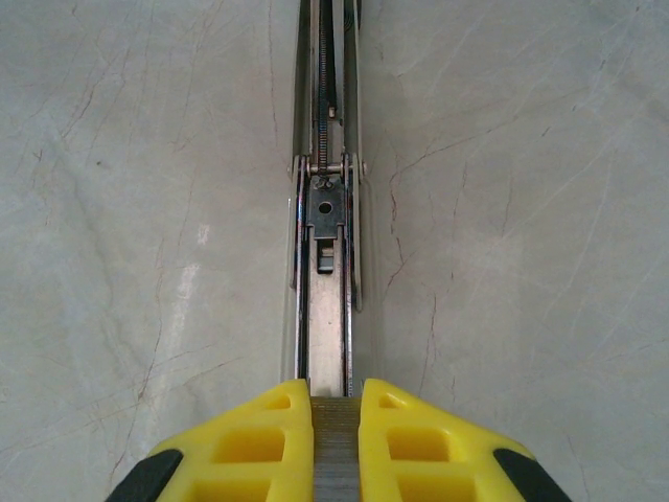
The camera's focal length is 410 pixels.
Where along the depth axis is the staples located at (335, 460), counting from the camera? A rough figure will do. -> Depth: 0.10 m.
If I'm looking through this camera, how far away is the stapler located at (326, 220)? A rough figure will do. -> Approximately 0.12 m.
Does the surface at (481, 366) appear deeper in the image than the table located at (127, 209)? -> No.
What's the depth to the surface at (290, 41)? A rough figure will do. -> It's roughly 0.19 m from the lens.
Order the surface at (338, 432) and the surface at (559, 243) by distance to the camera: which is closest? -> The surface at (338, 432) sits closer.
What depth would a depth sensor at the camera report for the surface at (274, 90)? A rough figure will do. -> Maybe 0.18 m.
